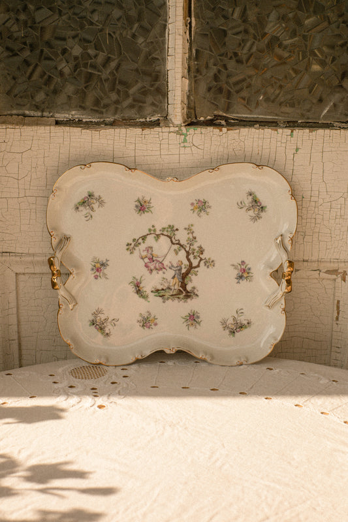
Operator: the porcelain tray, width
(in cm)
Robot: 40.2 cm.
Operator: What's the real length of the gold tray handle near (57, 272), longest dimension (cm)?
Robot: 12.1 cm.
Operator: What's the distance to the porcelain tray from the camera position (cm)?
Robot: 106.5 cm.
